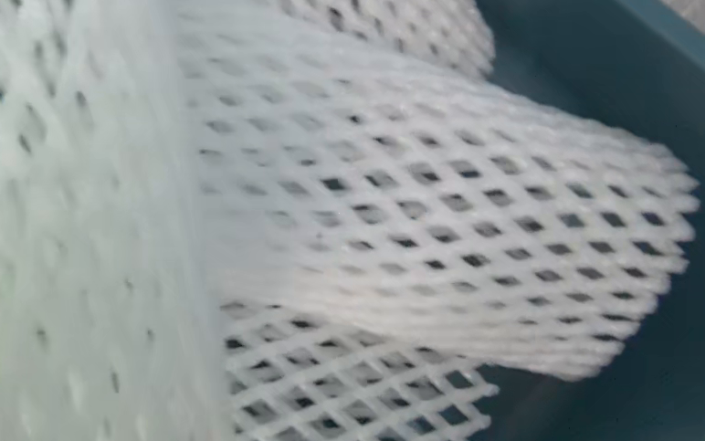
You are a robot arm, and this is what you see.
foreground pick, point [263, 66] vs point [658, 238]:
Point [263, 66].
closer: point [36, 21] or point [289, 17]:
Point [36, 21].
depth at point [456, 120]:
14 cm.
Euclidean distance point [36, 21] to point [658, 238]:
14 cm.
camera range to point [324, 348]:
15 cm.
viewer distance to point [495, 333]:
16 cm.
